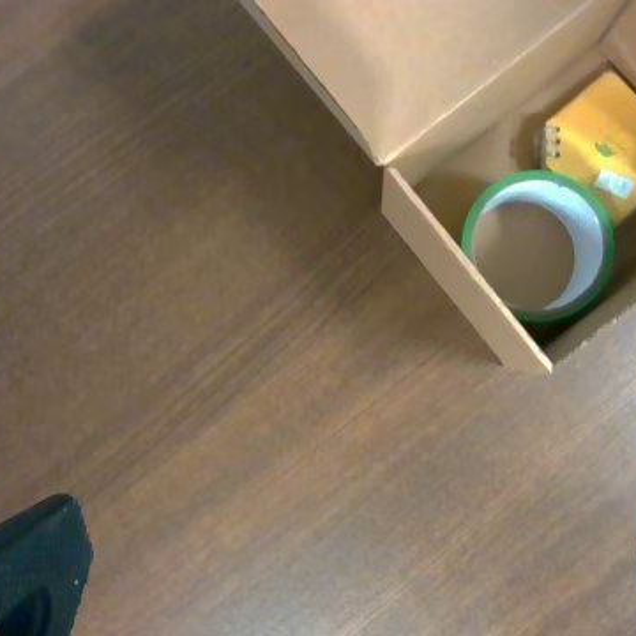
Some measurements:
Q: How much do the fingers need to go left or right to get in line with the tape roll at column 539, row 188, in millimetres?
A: 100mm right
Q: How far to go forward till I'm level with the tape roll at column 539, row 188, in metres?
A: ~0.277m
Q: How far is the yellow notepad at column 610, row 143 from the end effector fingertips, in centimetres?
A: ~33.9cm
